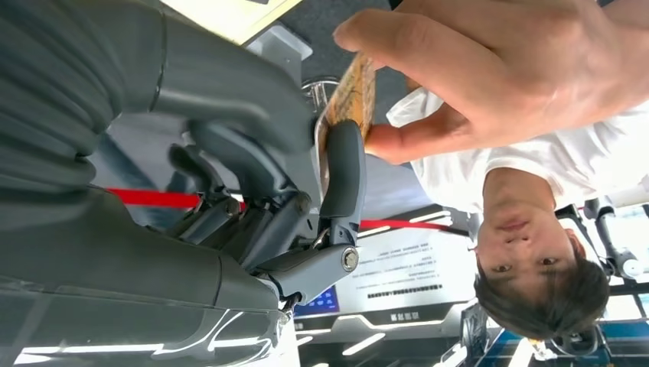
What's the camera's distance to the spot at pixel column 323, row 97 (m)? 2.19 meters
